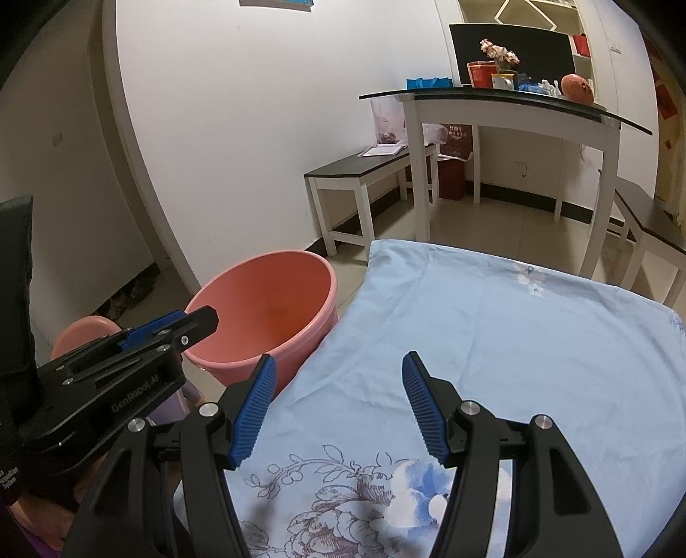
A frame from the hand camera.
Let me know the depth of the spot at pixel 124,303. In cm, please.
Maybe 140.7 centimetres.
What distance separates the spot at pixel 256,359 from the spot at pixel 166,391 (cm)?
15.4 centimetres
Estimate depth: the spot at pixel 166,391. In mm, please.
The camera is 83 millimetres from the spot at pixel 166,391.
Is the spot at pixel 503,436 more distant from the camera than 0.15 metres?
No.
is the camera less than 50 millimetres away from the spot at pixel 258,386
No.
